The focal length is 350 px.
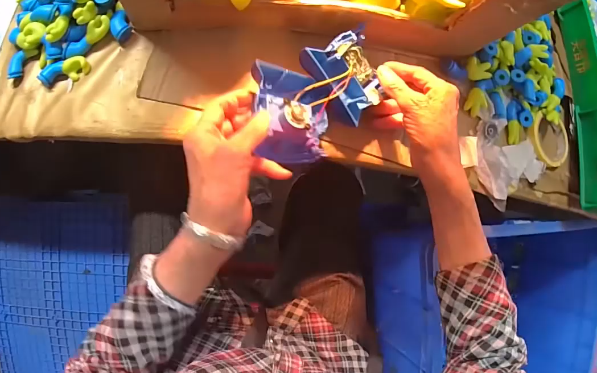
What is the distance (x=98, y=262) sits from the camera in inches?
27.38

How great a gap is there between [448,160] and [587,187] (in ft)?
1.14

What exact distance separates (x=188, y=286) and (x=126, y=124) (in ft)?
0.63

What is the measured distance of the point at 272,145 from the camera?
0.36 m

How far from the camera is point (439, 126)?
30.8cm

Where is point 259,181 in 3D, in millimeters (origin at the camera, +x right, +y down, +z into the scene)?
(-125, -18, 1112)

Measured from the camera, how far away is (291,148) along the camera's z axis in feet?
1.18

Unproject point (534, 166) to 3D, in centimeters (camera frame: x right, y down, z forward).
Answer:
(35.3, -4.5, 44.4)

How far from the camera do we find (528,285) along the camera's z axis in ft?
2.45

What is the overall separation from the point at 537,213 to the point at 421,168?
789 millimetres

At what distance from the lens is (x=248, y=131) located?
0.960 ft

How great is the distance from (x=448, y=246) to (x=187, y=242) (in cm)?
24.7

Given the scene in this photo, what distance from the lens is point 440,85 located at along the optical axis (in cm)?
32.9

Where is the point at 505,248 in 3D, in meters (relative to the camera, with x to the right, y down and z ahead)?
(0.526, 0.142, 0.766)

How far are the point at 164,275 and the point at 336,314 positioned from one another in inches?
11.70

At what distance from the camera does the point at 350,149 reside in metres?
0.40

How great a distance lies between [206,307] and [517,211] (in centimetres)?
86.4

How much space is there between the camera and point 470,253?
304mm
